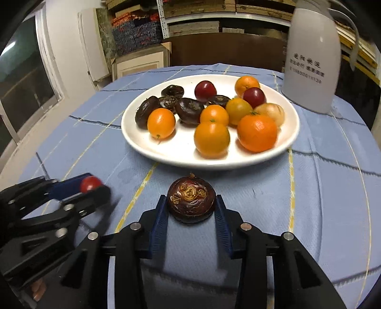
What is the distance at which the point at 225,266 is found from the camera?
93 millimetres

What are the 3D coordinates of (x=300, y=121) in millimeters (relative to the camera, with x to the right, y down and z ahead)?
(194, -73, 201)

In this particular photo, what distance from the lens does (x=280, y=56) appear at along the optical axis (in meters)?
0.668

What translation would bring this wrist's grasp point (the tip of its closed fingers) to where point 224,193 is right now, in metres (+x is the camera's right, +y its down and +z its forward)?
(0.030, -0.005, 0.008)

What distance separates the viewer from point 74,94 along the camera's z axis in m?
0.870

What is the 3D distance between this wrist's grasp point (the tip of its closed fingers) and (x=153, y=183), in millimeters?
49

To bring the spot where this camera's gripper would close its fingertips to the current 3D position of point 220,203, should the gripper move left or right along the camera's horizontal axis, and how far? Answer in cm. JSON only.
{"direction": "right", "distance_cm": 2.1}

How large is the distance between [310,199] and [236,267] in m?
0.104

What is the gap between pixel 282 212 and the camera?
0.114 metres

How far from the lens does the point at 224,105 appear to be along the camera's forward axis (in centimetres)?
19.0

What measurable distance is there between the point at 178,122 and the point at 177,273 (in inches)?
7.37

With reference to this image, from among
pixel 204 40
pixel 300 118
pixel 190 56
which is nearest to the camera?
pixel 300 118

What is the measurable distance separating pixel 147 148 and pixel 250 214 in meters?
0.133

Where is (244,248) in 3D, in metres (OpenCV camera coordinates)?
(0.028, 0.046, 0.064)

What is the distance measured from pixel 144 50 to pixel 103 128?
3.602ft

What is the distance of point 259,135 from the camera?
131 mm

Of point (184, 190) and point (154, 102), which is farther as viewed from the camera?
point (154, 102)

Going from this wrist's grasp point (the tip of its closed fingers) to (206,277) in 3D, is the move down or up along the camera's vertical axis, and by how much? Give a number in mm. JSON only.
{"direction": "down", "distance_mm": 55}

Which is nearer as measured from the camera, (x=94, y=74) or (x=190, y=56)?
(x=190, y=56)

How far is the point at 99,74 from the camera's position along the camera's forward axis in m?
1.019

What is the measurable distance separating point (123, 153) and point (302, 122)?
297 millimetres

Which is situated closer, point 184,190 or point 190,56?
point 184,190

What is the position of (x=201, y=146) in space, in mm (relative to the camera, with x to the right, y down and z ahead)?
(9, -15, 142)

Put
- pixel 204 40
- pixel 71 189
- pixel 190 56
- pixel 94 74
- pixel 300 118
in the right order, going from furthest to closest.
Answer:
pixel 94 74
pixel 190 56
pixel 204 40
pixel 300 118
pixel 71 189

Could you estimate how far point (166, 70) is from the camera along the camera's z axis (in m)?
0.472

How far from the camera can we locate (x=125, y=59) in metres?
0.986

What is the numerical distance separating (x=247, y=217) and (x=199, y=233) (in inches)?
1.78
